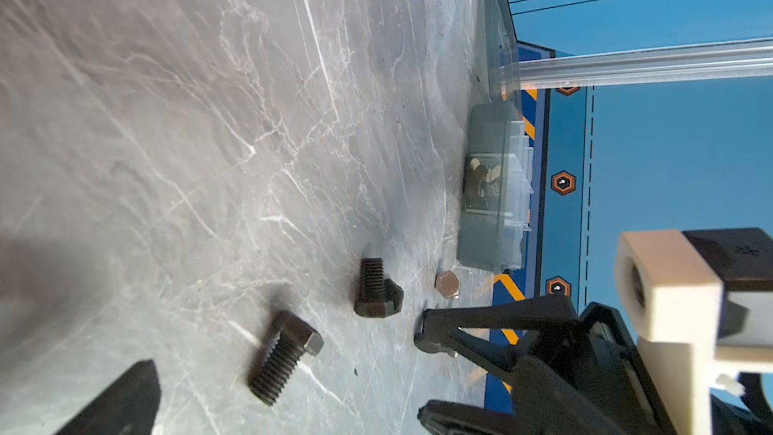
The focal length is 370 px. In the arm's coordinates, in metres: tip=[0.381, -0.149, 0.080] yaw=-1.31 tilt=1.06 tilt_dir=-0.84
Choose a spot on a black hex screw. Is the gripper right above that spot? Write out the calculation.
Black hex screw: pixel (301, 340)
Spot straight below the gripper: (170, 320)
Error right in the image: about 0.049 m
Error up in the image: about -0.022 m
Image right, in the arm's axes = (cos(yaw), sin(yaw)) = (cos(-1.31), sin(-1.31)) = (0.258, -0.966)
Image up, in the arm's axes = (-sin(yaw), cos(yaw)) = (0.966, 0.258)
Move = error right * image right + error up * image up = 0.049 * (0.258, -0.966) + (-0.022) * (0.966, 0.258) = (-0.009, -0.053) m
Target = tip + move = (0.381, -0.149) + (-0.009, -0.053) = (0.372, -0.202) m
Distance to move = sqrt((-0.009)^2 + (-0.053)^2) = 0.054 m
Lined up (within 0.02 m)? 0.054 >= 0.02, so no
